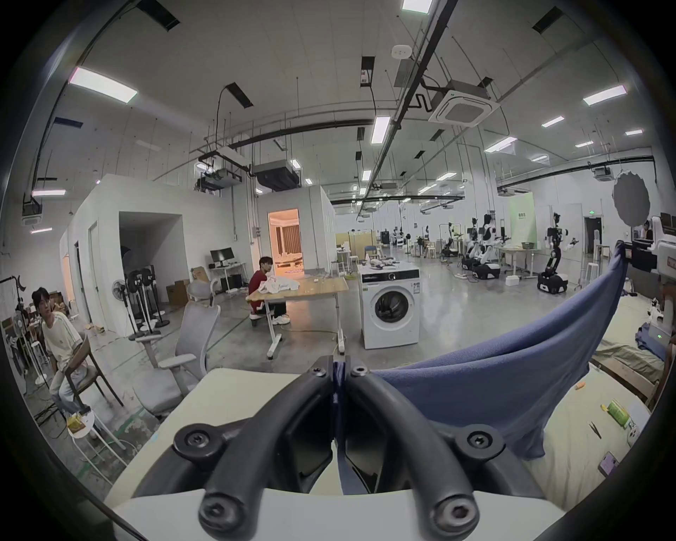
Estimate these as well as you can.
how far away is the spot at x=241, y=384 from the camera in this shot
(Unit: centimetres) Around 78.7 centimetres.
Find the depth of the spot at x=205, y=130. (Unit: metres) Around 4.350 metres.
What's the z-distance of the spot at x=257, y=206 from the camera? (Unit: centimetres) Around 661.0 centimetres.
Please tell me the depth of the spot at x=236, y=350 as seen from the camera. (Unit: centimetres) Around 214.5 centimetres.
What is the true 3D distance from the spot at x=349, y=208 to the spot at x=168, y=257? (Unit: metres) Around 6.819 metres.
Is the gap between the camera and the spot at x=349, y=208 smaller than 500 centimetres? No.
